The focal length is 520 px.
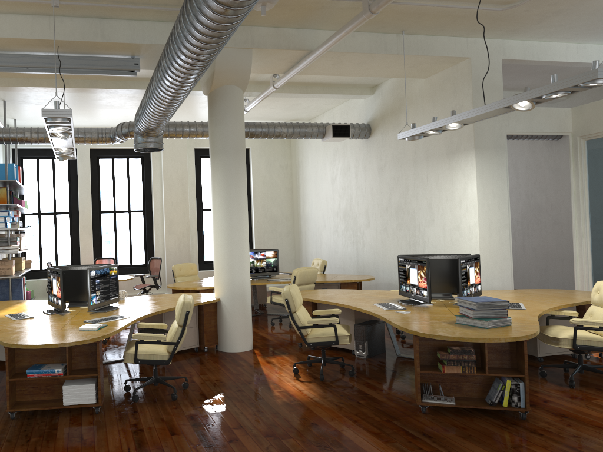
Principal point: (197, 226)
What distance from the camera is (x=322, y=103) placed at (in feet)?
38.1

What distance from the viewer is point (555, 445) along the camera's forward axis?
3.86m

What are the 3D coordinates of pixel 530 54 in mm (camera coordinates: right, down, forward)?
(5113, -2635, 8017)

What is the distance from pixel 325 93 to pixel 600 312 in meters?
6.18

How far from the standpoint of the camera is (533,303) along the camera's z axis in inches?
230

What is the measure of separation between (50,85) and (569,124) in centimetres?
846

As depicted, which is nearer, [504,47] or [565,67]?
[504,47]

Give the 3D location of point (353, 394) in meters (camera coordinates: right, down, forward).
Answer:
(1.55, 1.68, 5.21)

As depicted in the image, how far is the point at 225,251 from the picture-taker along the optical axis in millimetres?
7254

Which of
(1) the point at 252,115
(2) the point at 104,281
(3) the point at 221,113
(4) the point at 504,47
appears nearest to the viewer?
(2) the point at 104,281

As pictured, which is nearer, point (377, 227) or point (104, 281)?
point (104, 281)

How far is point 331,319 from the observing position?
566cm

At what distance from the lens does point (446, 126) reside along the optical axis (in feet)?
21.4

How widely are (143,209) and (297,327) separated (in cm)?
868

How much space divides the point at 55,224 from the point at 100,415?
9207mm

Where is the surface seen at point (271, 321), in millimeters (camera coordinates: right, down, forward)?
(1296, 1652, 9072)

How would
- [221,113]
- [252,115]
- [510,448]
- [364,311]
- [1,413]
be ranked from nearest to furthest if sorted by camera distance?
[510,448]
[1,413]
[364,311]
[221,113]
[252,115]

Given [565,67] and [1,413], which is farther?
[565,67]

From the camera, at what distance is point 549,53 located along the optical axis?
8.09 metres

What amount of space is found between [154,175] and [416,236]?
22.6 ft

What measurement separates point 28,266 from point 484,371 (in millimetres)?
10021

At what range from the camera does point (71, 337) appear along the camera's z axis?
15.9 ft

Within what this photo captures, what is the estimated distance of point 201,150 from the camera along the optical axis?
14.2 metres
